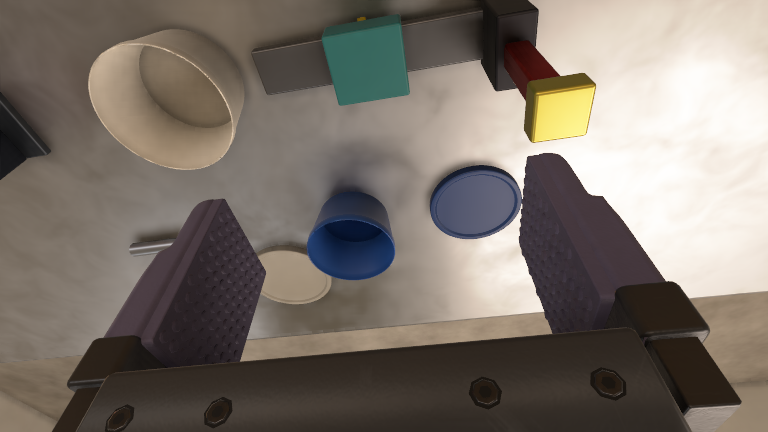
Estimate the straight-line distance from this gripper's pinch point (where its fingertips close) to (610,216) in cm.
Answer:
6.9

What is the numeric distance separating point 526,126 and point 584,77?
3.3 cm

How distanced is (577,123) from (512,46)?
8.2cm

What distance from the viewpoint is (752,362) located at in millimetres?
2146

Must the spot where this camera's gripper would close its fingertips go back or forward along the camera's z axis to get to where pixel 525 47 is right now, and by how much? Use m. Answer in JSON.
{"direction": "forward", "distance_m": 0.104}

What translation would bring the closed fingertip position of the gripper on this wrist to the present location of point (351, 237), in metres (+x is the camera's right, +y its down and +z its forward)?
(-0.036, 0.023, 0.306)

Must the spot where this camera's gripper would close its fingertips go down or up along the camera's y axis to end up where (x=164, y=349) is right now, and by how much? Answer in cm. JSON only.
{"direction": "down", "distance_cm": 2.9}

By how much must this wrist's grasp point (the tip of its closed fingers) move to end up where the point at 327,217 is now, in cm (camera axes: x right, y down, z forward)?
(-5.2, 0.0, 23.3)

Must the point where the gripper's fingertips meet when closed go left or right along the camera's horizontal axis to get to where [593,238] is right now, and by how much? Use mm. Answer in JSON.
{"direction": "right", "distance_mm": 48}

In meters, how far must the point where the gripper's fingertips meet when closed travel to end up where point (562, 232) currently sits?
0.06

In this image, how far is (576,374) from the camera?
0.190 feet

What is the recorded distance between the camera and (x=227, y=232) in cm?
12.3

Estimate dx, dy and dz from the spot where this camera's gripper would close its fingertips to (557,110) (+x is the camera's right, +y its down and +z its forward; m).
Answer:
(0.085, -0.052, 0.052)

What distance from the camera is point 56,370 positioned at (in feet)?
7.31

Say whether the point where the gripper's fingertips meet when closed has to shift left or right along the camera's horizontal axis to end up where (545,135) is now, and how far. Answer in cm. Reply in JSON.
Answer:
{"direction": "right", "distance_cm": 8.3}

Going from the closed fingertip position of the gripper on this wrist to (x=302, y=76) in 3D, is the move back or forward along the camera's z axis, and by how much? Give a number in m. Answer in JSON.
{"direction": "forward", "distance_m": 0.176}

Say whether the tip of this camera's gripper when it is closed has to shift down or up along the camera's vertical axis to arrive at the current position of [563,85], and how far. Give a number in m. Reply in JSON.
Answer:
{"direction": "up", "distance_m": 0.063}

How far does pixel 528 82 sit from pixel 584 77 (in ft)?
0.08

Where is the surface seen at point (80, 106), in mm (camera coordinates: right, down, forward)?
(-266, -96, 335)

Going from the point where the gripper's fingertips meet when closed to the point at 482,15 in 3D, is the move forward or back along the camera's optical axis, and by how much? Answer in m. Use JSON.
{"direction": "forward", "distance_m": 0.146}
